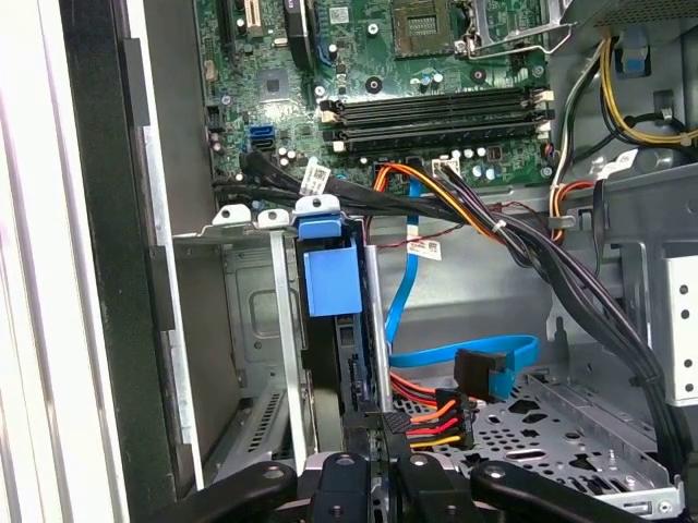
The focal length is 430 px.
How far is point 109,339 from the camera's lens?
156 mm

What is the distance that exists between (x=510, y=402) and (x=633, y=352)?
0.109 m

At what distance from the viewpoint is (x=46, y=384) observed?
334 millimetres

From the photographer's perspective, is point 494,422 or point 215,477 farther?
point 494,422

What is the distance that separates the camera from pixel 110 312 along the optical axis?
155 millimetres

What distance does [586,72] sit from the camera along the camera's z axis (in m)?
0.301

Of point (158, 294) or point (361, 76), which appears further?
point (361, 76)

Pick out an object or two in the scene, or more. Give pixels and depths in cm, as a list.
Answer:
- disk [328,278]: 17.3 cm

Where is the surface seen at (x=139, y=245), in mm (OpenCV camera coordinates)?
(-75, -7, 155)

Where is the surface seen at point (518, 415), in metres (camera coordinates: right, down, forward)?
(0.111, 0.096, 0.276)

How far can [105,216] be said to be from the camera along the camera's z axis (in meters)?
0.154

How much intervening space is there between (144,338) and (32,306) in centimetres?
24.3

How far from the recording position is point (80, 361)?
0.333m

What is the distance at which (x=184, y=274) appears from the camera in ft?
0.746

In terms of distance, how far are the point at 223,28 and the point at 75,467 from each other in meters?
0.352

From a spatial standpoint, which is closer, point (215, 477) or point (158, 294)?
point (158, 294)

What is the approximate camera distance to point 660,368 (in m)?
0.200

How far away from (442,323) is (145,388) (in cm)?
23.1
